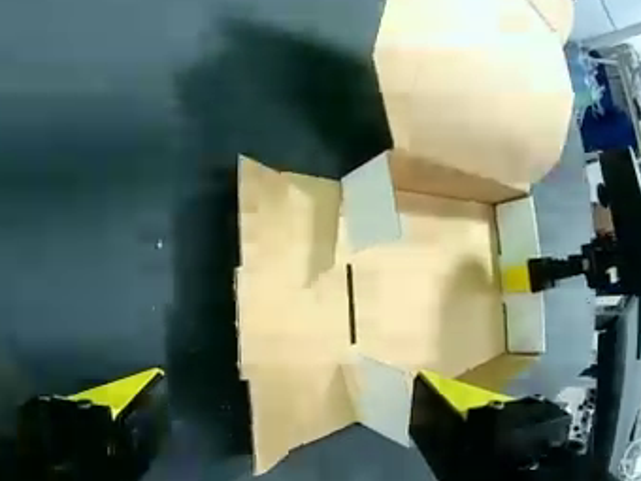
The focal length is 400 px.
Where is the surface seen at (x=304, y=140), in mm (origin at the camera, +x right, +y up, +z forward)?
(-8, 54, 210)

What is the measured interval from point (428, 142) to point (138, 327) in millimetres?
171

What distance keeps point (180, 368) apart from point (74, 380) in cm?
4.6

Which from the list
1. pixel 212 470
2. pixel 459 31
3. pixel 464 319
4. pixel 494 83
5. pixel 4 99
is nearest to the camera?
pixel 4 99

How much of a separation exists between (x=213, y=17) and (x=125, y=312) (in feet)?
0.506

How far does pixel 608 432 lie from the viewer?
944 millimetres

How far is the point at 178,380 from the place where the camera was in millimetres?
155

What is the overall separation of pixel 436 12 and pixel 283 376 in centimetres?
19.5

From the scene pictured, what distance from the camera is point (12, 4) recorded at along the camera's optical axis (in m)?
0.115

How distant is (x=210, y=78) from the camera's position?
0.178 m

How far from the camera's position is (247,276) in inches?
6.72

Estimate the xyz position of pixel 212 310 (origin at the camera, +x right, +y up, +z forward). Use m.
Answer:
(-0.047, -0.031, 0.168)

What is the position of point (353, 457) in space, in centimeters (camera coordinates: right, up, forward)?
(2.1, -12.9, 21.1)

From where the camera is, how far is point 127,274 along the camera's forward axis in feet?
0.481

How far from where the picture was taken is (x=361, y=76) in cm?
24.6

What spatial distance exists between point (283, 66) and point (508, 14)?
148 mm

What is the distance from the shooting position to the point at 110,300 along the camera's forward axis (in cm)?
14.1

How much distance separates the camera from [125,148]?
150 millimetres

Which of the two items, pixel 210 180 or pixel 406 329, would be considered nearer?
pixel 210 180

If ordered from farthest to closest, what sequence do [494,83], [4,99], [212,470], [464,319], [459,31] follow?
1. [464,319]
2. [494,83]
3. [459,31]
4. [212,470]
5. [4,99]

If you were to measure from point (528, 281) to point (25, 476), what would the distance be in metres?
0.345

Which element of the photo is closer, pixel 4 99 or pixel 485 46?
pixel 4 99

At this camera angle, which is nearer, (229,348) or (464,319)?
(229,348)
